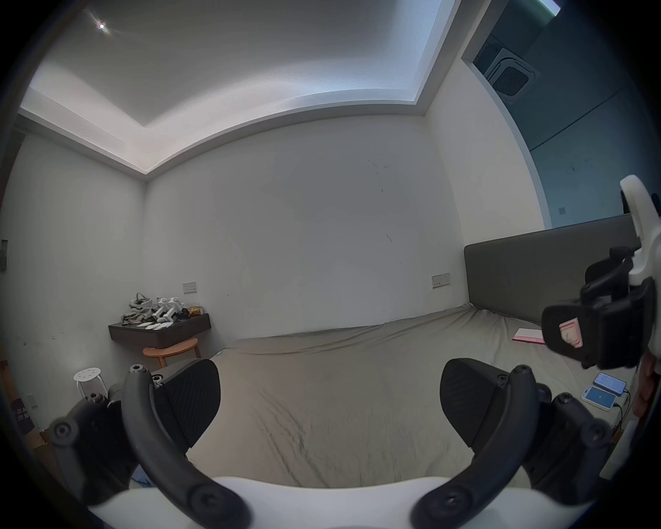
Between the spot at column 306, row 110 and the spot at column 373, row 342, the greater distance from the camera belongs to the spot at column 306, row 110.
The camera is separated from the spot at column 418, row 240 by 143.9 centimetres.
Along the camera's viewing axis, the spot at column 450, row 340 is 88.3 centimetres out.
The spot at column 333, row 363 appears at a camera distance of 92.7 centimetres.
